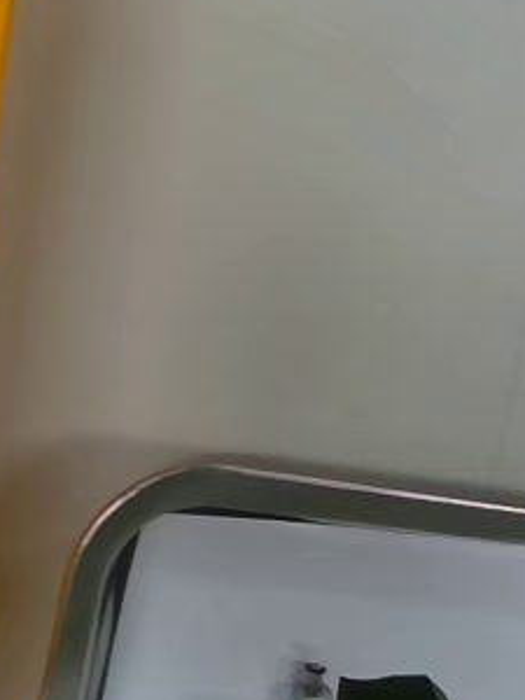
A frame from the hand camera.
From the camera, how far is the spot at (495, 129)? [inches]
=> I'd say 11.6 in.
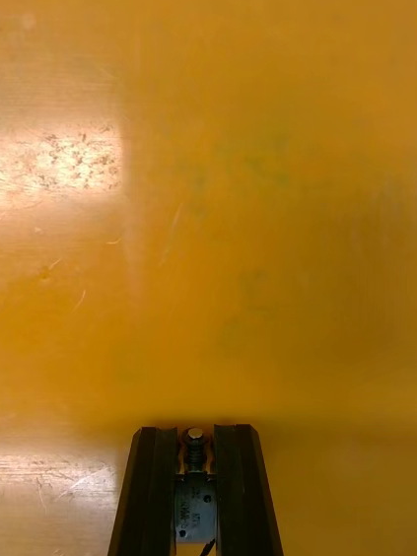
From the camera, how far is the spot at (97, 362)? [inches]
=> I'd say 3.9 in.
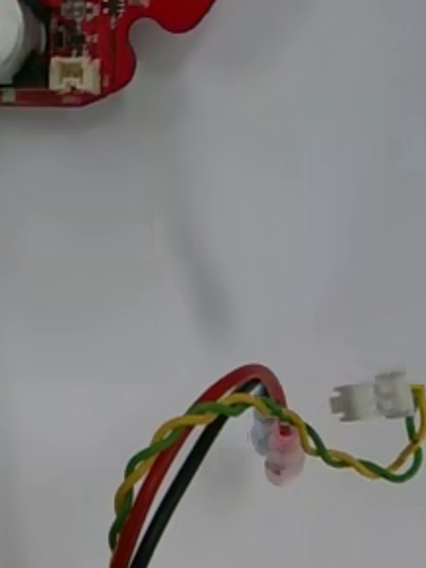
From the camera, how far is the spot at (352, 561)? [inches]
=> I'd say 7.1 in.
